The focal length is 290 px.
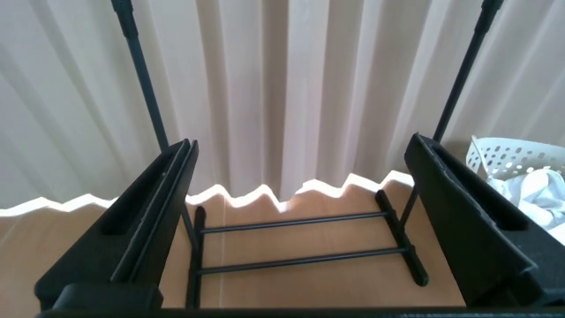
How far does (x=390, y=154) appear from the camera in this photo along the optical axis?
1163 mm

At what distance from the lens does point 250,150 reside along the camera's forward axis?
109.5cm

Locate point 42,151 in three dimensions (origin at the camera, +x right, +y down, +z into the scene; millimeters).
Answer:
(-845, -20, 1036)

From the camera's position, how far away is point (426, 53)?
96.7cm

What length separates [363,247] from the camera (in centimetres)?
106.1

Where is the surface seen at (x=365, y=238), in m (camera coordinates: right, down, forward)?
(0.326, 0.303, 1.090)

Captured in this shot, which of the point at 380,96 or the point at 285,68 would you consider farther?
the point at 380,96

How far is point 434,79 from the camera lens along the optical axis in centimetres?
103.0

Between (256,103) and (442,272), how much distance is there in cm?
85.5

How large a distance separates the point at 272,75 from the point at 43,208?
3.699 ft

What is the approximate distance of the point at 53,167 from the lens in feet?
3.568

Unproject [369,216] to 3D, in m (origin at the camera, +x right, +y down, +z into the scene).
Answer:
(0.360, 0.237, 1.158)

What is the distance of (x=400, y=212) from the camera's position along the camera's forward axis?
1.185 metres

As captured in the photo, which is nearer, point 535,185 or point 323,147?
point 535,185

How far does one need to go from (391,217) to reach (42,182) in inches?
53.78

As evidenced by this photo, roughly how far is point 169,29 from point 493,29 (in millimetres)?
955

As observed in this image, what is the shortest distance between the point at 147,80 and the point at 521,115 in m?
1.324

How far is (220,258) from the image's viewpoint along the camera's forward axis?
3.394 ft

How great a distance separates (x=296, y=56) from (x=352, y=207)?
674mm

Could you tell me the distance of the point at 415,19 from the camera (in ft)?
2.754

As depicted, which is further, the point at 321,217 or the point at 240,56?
the point at 321,217
